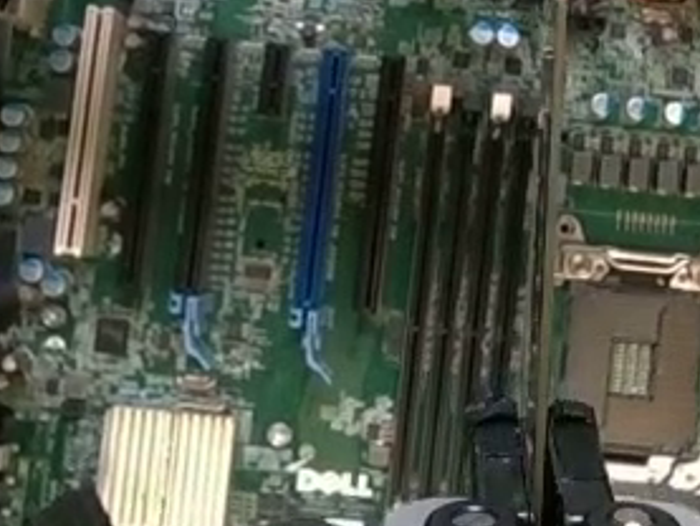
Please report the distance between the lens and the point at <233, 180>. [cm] 35.6 cm
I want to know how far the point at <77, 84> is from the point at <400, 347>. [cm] 14.3 cm
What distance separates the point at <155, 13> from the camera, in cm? 35.5 cm
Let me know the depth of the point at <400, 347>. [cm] 35.5 cm
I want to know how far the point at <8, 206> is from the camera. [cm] 35.8 cm
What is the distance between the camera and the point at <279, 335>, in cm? 35.7 cm
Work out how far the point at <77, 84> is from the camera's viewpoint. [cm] 34.2 cm
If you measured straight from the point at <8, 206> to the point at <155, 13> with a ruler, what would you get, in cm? 8.4 cm
